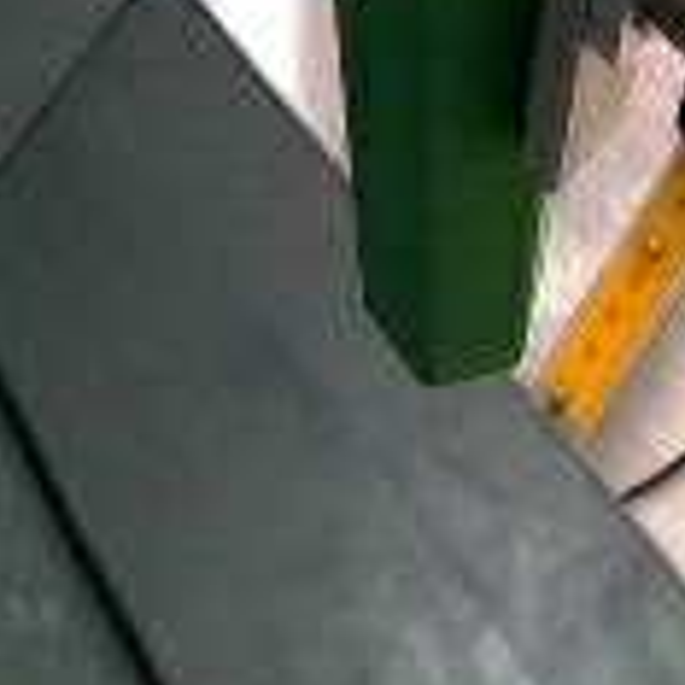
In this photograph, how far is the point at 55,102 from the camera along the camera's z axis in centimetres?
54.2

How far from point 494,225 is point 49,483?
0.32 metres

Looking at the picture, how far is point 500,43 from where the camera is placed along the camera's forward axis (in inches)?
4.85

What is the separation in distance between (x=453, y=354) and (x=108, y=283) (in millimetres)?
333

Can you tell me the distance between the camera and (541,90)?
0.12 metres

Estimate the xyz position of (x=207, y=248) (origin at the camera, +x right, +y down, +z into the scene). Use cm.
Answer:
(-7.1, -3.8, 49.3)

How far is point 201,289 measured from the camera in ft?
1.58

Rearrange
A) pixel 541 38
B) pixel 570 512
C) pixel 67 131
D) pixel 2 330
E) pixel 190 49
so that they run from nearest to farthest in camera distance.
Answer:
1. pixel 541 38
2. pixel 570 512
3. pixel 2 330
4. pixel 67 131
5. pixel 190 49

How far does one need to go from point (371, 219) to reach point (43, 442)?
308 millimetres

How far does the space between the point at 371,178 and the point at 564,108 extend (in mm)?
45

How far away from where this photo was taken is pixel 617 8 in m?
0.10

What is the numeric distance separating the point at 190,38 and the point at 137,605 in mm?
287

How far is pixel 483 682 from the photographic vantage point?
391 millimetres

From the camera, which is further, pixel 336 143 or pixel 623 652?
pixel 336 143

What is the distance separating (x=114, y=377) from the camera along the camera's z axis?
0.45 meters

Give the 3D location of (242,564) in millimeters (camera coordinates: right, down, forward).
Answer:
(-42, 71, 411)

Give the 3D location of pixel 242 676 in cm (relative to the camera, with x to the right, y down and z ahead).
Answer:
(-4.0, 10.0, 38.8)

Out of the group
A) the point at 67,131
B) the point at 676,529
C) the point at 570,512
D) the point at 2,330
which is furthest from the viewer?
the point at 67,131

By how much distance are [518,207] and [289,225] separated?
0.36 m

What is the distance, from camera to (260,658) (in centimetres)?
39.2

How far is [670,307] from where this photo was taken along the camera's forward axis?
0.50 m

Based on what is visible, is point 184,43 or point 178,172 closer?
point 178,172

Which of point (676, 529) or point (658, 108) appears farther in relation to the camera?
point (658, 108)
